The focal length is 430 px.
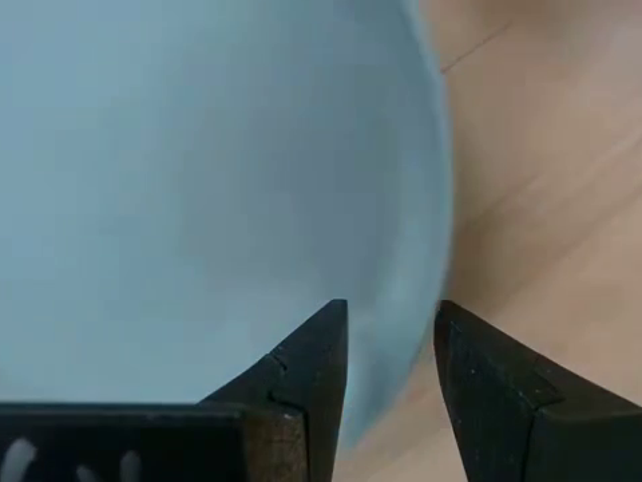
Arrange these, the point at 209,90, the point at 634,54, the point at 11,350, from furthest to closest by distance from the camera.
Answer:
the point at 11,350
the point at 209,90
the point at 634,54

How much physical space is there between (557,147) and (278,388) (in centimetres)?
8.4

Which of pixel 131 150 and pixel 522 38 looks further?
pixel 131 150

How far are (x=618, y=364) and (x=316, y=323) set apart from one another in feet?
0.278

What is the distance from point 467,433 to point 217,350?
0.256 feet

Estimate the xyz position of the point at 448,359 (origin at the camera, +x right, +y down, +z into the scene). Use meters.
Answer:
(0.027, 0.025, 0.091)

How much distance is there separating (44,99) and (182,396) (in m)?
0.094

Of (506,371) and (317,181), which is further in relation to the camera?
(317,181)

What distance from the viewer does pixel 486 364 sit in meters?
0.072

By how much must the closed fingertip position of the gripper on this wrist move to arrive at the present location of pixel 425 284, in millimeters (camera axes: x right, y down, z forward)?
(8, -9, 4)

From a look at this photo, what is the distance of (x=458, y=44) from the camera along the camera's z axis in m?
0.097

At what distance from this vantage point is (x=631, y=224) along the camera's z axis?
3.90 inches

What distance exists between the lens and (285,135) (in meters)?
0.112

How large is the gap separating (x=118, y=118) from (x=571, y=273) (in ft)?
0.415

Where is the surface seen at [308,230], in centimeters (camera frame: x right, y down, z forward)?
(-0.3, -0.3, 11.7)

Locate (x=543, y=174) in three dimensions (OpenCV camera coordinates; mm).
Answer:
(54, -16, 101)

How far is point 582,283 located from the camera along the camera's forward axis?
10.5 centimetres

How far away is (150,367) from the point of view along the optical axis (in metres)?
0.139

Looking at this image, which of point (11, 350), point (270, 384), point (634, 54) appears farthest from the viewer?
point (11, 350)

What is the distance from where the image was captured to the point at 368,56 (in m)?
0.101

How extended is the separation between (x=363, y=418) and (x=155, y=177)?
0.297 ft

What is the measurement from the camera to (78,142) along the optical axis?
0.412 ft

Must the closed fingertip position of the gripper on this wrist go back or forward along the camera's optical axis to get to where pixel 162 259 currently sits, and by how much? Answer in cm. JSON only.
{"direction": "forward", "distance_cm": 2.2}

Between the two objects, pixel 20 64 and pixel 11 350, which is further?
pixel 11 350

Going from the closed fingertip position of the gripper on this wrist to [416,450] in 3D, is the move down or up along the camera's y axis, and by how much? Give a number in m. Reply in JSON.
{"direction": "down", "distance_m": 0.044}

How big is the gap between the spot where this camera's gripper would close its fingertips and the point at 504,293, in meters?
0.030

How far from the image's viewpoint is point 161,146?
0.397 ft
